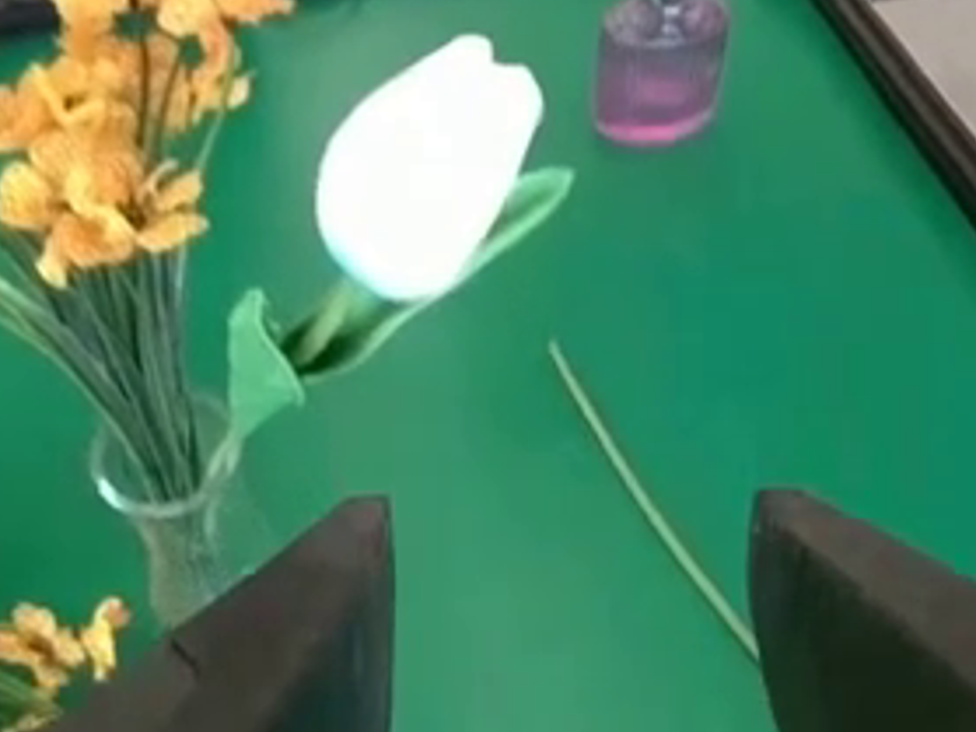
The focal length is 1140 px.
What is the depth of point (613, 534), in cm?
48.1
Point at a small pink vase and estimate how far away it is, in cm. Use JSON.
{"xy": [662, 68], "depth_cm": 57.6}
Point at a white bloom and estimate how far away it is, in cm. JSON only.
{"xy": [425, 166], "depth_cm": 19.2}
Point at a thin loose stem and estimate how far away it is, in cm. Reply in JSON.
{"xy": [673, 544], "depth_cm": 47.6}
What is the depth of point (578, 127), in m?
0.637
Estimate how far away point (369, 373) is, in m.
0.537
